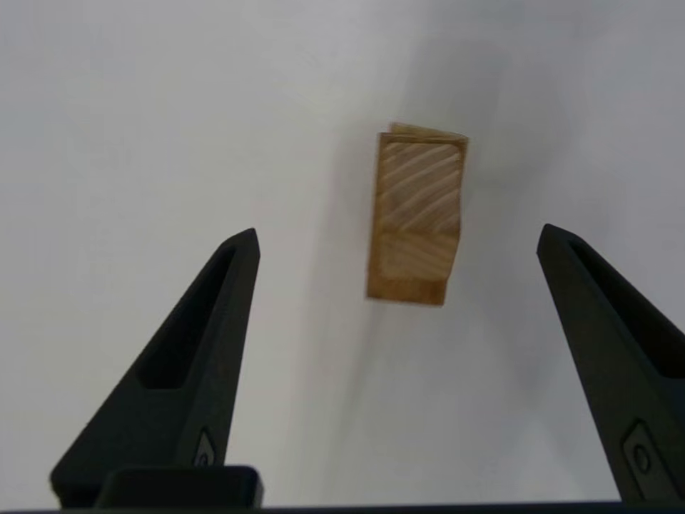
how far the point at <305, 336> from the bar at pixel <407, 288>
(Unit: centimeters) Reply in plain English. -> It comes to 7.9 cm.
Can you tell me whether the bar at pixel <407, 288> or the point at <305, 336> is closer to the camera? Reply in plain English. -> The bar at pixel <407, 288> is the nearer one.
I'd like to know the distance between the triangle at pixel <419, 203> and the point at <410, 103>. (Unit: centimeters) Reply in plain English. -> Roughly 5.9 cm in a straight line.
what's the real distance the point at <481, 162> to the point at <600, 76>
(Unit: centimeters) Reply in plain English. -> About 5.6 cm apart.
